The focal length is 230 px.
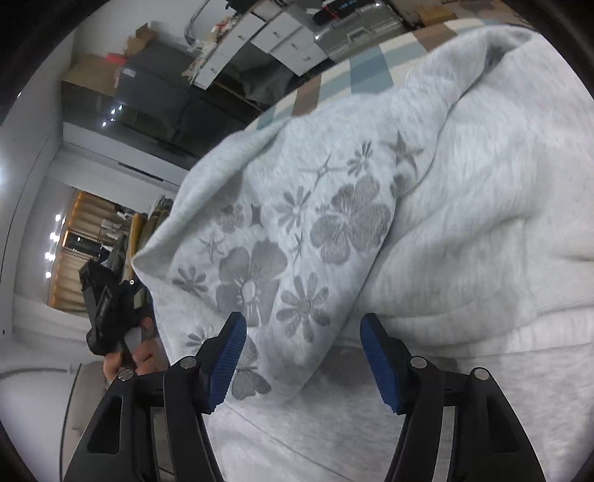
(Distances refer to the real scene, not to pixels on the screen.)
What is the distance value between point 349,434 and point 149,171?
3.248 meters

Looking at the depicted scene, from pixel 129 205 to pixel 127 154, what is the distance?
0.793 meters

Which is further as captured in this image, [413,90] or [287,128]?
[287,128]

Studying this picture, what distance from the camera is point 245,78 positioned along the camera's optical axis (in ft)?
4.717

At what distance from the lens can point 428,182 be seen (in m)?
0.129

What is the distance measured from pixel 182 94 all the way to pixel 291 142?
1.887m

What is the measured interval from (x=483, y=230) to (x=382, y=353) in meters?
0.081

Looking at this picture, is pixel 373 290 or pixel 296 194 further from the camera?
pixel 296 194

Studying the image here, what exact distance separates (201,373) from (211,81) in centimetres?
190.3

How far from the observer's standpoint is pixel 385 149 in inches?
5.16

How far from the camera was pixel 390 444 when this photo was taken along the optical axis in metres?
0.099

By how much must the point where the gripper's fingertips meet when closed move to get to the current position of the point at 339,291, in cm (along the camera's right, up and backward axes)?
(2.0, 1.6, -0.4)

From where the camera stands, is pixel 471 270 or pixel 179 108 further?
pixel 179 108

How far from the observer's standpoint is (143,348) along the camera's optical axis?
0.715ft

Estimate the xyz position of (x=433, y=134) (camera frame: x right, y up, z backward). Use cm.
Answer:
(9.0, 8.6, -12.4)

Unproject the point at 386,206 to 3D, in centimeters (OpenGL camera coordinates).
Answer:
(4.8, 3.0, -12.6)

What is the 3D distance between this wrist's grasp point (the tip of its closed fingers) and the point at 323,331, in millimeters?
15

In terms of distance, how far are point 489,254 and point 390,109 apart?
12.1 cm

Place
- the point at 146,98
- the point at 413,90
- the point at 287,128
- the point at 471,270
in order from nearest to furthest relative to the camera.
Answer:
the point at 471,270, the point at 413,90, the point at 287,128, the point at 146,98

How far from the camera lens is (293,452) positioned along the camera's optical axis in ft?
0.459

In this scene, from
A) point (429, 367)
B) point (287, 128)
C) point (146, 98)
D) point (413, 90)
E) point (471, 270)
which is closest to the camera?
point (429, 367)

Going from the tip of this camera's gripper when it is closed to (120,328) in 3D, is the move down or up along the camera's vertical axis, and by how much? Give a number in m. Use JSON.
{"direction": "down", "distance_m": 0.045}

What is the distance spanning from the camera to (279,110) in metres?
0.388

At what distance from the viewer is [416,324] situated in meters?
0.112

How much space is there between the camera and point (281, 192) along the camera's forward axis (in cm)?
18.8

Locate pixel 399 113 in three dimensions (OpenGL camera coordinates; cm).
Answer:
(6.8, 10.3, -13.0)

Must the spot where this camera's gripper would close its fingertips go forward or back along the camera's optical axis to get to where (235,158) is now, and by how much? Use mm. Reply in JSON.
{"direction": "forward", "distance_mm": 75}
